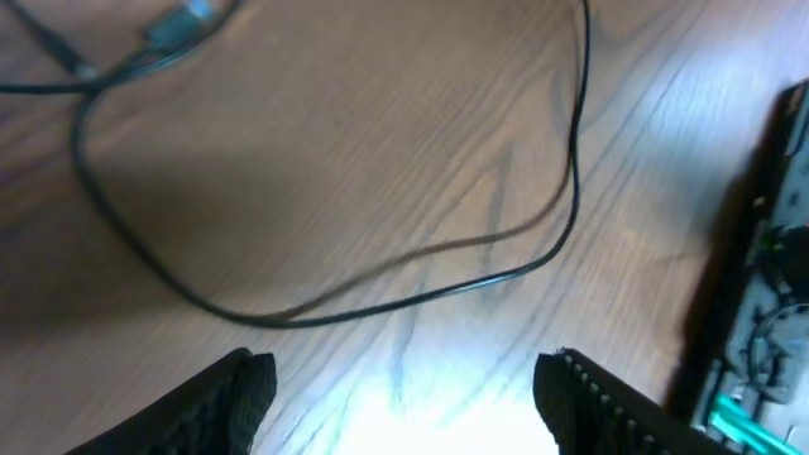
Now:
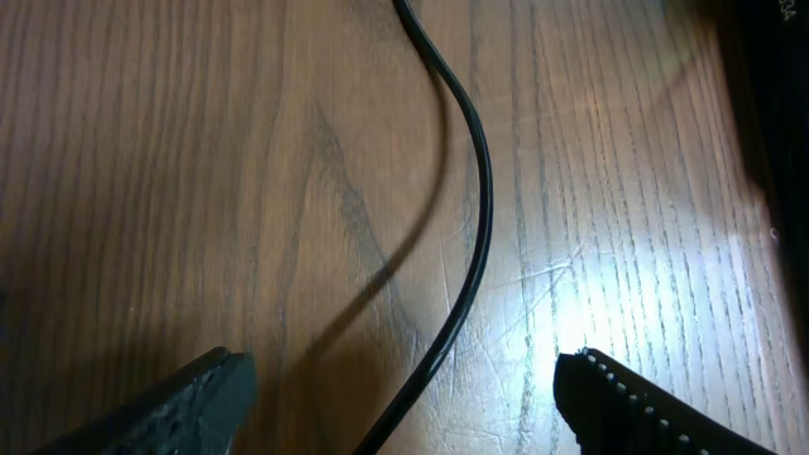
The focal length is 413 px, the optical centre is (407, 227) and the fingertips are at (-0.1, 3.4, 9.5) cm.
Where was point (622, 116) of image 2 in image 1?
[641, 253]
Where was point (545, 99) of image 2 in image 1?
[610, 220]
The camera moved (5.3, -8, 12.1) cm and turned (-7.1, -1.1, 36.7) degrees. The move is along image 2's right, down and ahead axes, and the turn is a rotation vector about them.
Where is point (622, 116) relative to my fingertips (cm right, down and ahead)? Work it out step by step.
Same point in image 1: (641, 253)
Lens distortion: small
Without the rotation = (641, 253) rotated by (7.1, 1.1, -36.7) degrees = (608, 53)
Disparity in y = 53 − 116 = -63 px
Pixels from centre = 53 − 227 = -174 px
Depth = (focal length × move down − pixels from centre × move ahead) ÷ disparity = (413 × (-8) − (-174) × 12.1) ÷ (-63) = (-3304 − (-2105.4)) ÷ (-63) = -1198.6 ÷ (-63) = 19.0 cm
Right of the camera ≈ 10.1 cm
Down from the camera ≈ -5.1 cm
From the fingertips = (right, down, depth) − fingertips = (10.1, -5.1, 19.0) − (-0.1, 3.4, 9.5) = (10.2, -8.5, 9.5) cm
Between the fingers? no
